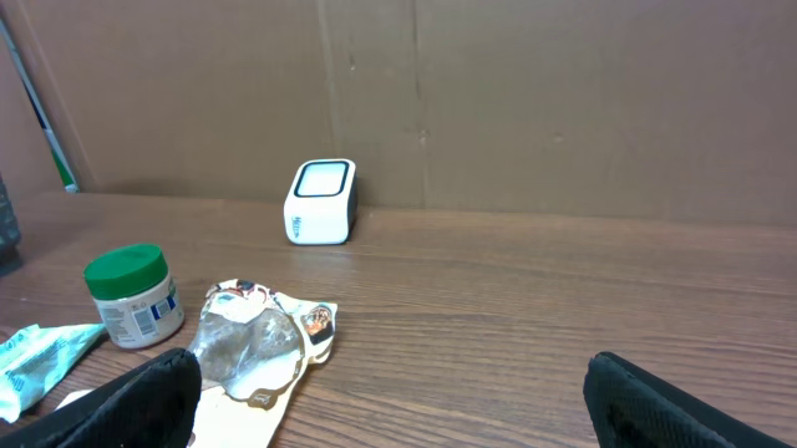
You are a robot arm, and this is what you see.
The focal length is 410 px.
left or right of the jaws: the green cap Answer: left
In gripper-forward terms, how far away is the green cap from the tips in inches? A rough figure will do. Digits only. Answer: 10
